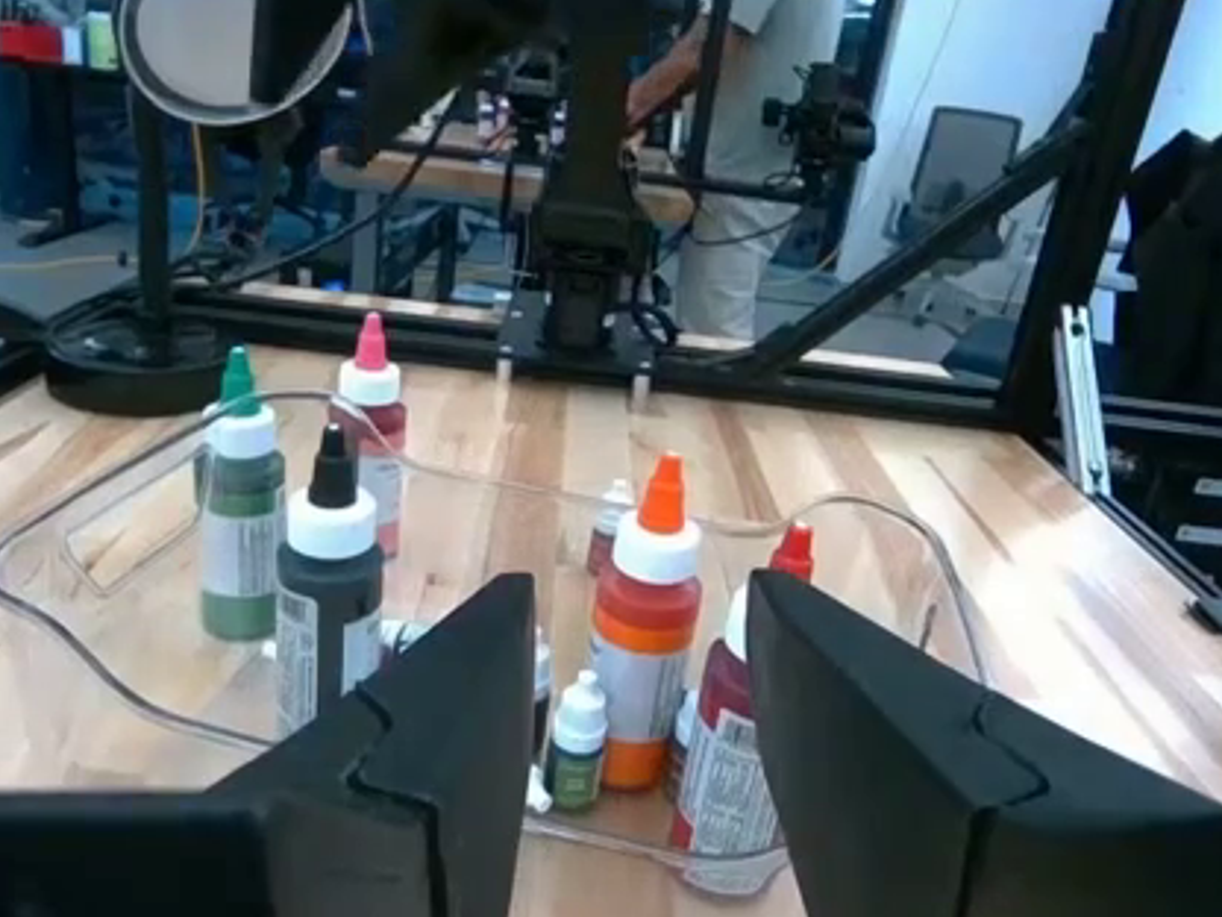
Operator: Say right or left: which way should the green bottle at (245,471) move to be centred horizontally in this photo?
Robot: Right.
Operator: Would a 6 cm gap between the fingers be too small for the green bottle at (245,471)? (yes/no)
Robot: No.
Operator: What displacement of the green bottle at (245,471), in camera-frame left/right, up/down and forward/back, would make it coincide with the red cap at (368,357)? Roughly is fine.
Robot: Right 3 cm, up 5 cm, forward 7 cm.
